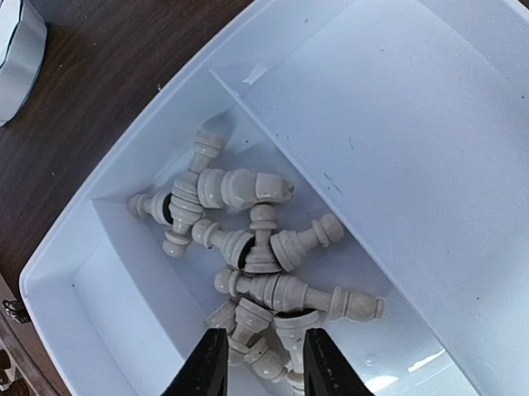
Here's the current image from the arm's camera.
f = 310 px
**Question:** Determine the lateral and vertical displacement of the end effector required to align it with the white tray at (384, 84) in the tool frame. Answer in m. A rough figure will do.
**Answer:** 0.05 metres right and 0.08 metres up

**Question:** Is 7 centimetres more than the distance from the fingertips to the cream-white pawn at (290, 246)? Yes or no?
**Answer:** yes

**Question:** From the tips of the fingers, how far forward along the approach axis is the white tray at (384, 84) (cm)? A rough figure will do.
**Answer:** about 7 centimetres

